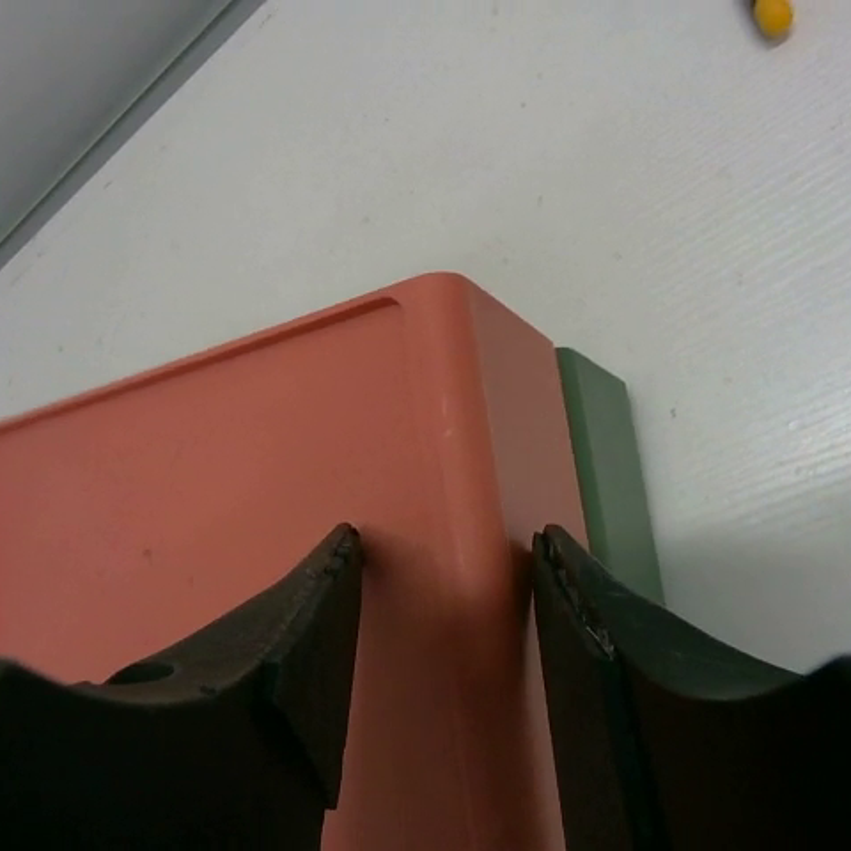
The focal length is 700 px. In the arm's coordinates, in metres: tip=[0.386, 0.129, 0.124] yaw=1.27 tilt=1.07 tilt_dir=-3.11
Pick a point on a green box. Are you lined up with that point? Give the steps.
Green box: pixel (601, 463)
Going straight down, the gripper lands at: (447, 539)
Offset right in the image ≈ 0.011 m
Offset up in the image ≈ 0.020 m
Image right, in the arm's axes = (cos(yaw), sin(yaw)) = (cos(1.27), sin(1.27)) = (0.296, 0.955)
Image up, in the arm's axes = (-sin(yaw), cos(yaw)) = (-0.955, 0.296)
Move = offset right × image right + offset up × image up = 0.011 × (0.296, 0.955) + 0.020 × (-0.955, 0.296) = (-0.016, 0.016) m
Target = tip + move = (0.386, 0.129) + (-0.016, 0.016) = (0.370, 0.145) m
Length of the move = √((-0.016)² + 0.016²) = 0.023 m
Lined up (within 0.02 m)? 0.023 ≥ 0.02, so no
